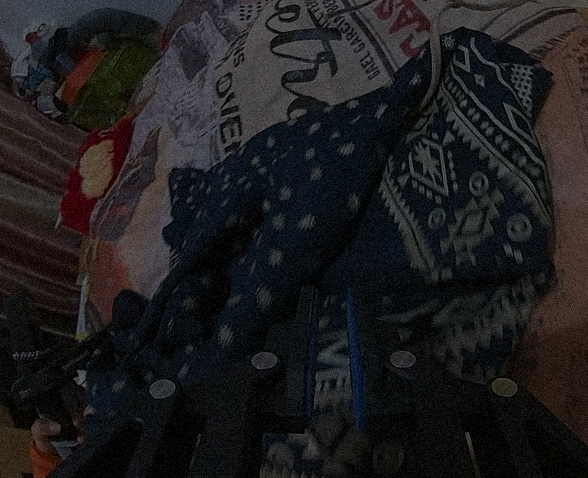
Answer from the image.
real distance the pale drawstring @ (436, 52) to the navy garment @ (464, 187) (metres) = 0.094
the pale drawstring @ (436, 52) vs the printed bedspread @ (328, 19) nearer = pale drawstring
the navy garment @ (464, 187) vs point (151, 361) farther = point (151, 361)
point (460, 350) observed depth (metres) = 0.124
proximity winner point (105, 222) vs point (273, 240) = point (273, 240)
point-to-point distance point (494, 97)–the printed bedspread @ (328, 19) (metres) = 0.207
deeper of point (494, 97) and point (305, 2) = point (305, 2)
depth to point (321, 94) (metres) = 0.285
